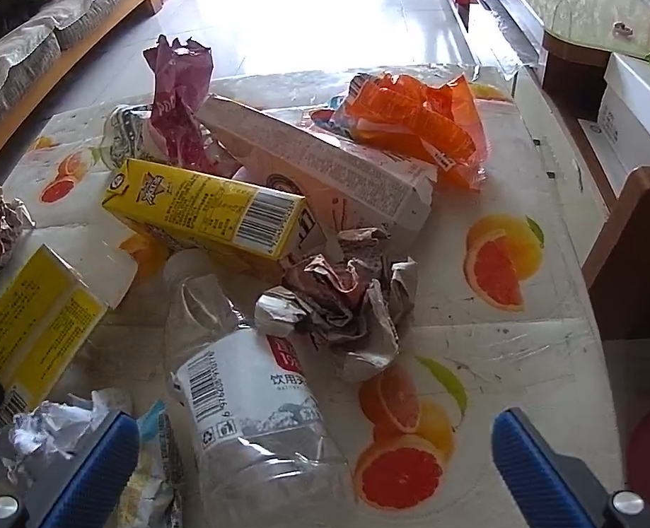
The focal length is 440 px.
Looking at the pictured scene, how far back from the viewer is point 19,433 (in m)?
0.155

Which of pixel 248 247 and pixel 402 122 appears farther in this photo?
pixel 402 122

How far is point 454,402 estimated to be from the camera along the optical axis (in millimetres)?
203

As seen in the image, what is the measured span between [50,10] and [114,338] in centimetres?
178.7

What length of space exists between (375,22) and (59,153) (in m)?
1.487

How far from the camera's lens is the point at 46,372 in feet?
0.631

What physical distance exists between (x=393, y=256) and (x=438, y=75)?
0.231 m

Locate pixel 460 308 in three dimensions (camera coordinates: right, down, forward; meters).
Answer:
(0.076, 0.024, 0.235)

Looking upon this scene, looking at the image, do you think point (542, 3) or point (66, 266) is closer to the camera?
point (66, 266)

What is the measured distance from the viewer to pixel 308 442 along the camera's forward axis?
0.149m

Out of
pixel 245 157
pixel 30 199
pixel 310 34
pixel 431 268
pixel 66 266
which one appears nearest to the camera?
pixel 66 266

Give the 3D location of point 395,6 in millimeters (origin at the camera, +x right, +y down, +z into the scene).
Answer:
(306, -1122, 1641)

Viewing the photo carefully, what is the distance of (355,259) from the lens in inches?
8.81

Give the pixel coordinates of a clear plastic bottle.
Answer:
(249, 406)

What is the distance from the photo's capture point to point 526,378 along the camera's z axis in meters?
0.204

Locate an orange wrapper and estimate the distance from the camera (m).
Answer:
(419,123), 0.269 m

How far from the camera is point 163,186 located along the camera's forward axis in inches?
9.23

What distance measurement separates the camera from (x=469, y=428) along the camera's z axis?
0.193 meters

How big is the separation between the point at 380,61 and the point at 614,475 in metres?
1.381

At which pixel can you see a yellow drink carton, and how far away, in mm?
[206,211], 221 mm
